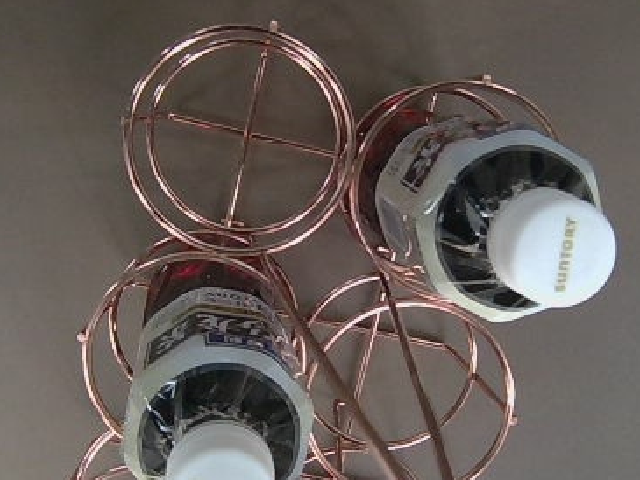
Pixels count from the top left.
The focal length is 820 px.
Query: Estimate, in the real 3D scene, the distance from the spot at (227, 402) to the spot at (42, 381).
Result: 21.4 cm
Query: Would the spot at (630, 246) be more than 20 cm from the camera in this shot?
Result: yes
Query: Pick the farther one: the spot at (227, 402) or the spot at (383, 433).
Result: the spot at (383, 433)
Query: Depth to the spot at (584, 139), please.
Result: 42.9 cm
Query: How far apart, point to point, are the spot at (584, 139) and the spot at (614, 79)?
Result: 3.4 cm
